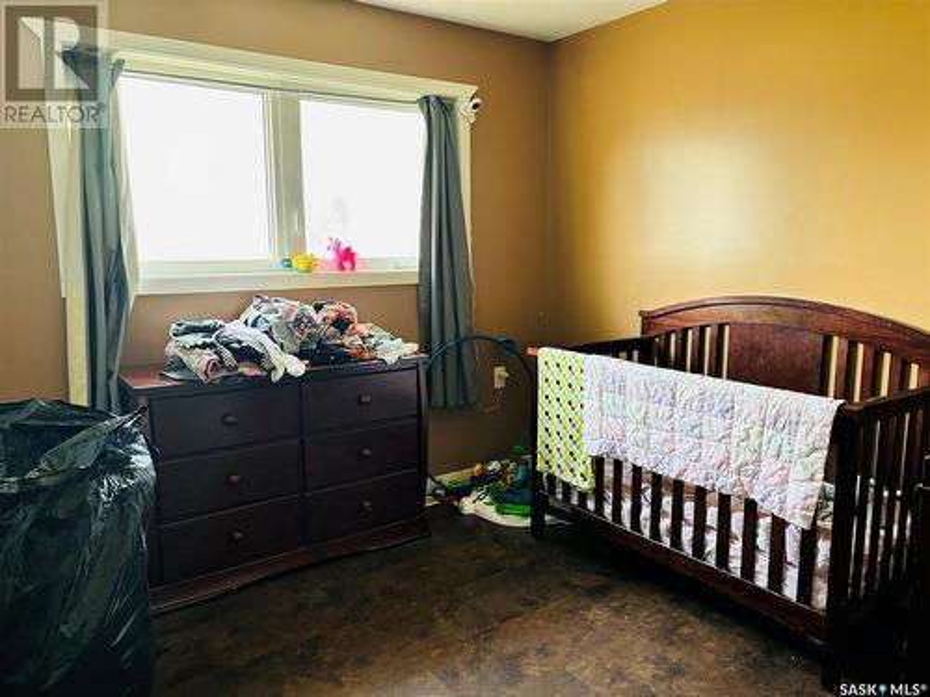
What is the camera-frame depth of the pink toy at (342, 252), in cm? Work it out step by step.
Edges: (338, 238), (338, 271)
Real size across the line of sight ~ 15.2 cm
Size in the image = 271 - 238 = 33 px
Focal length ~ 660 px
Depth = focal length * real size / size in the image = 660 * 15.2 / 33 = 304.0 cm
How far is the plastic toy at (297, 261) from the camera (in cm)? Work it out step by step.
Edges: (280, 263), (319, 263)
Real size across the line of sight ~ 17.1 cm
Size in the image = 319 - 280 = 39 px
Depth = focal length * real size / size in the image = 660 * 17.1 / 39 = 289.4 cm
